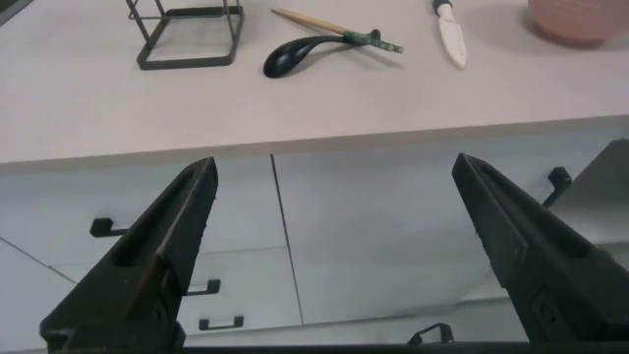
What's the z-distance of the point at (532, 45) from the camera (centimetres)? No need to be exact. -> roughly 41 cm
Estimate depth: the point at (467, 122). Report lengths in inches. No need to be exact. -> roughly 12 in
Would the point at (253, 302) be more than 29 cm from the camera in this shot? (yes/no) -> yes
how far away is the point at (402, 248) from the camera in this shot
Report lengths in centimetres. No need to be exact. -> roughly 52 cm
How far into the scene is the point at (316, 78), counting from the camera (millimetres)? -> roughly 352 mm
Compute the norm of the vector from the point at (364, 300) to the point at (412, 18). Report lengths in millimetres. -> roughly 567 mm
